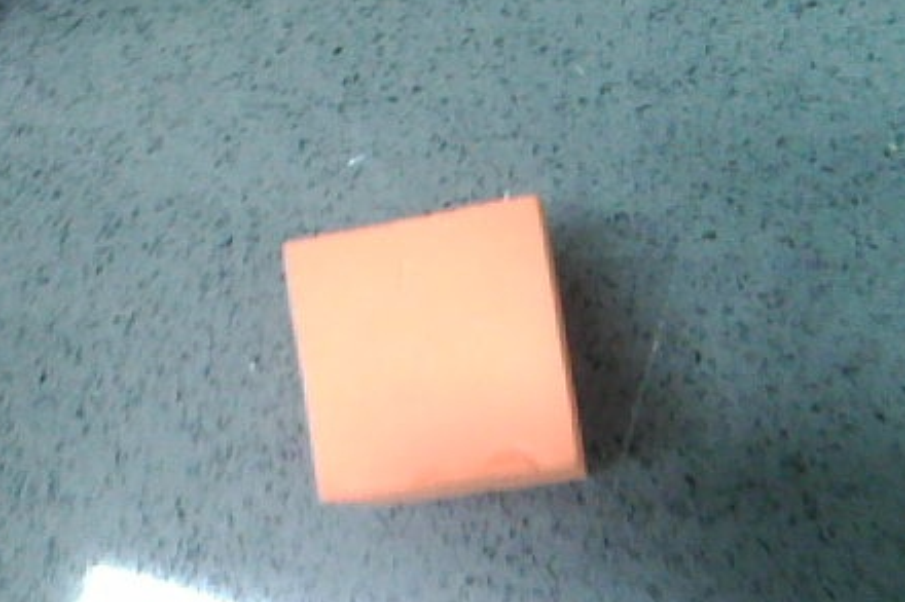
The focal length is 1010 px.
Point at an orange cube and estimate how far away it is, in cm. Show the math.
Location: (430, 329)
Edge pixels: (413, 219), (454, 493)
Apparent size = √((454 − 413)² + (493 − 219)²) = 277 px
Physical size ≈ 6.2 cm
Distance = focal length × physical size ÷ apparent size = 1010 × 6.2 ÷ 277 = 22.6 cm
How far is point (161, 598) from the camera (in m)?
0.297
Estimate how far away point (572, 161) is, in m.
0.281
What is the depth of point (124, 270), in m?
0.305
